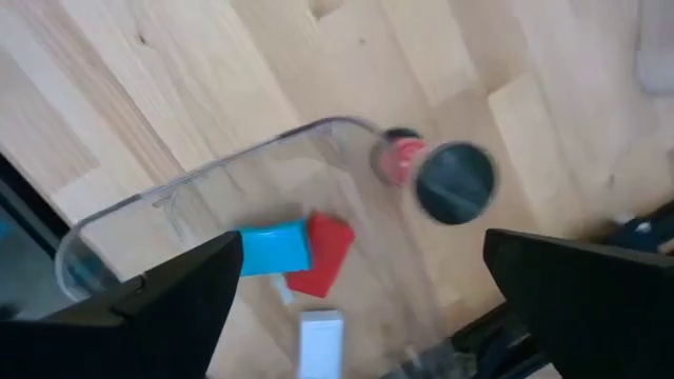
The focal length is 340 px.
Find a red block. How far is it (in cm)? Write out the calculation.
Location: (331, 233)
Endpoints: (305, 293), (334, 220)
Span in pixels = √((334 − 305)² + (293 − 220)²) = 79 px
Real span ≈ 6.4 cm
Distance = focal length × real span / span in pixels = 340 × 6.4 / 79 = 27.5 cm
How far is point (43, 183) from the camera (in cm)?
24.4
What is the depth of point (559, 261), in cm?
7.8
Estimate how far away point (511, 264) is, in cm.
9.5
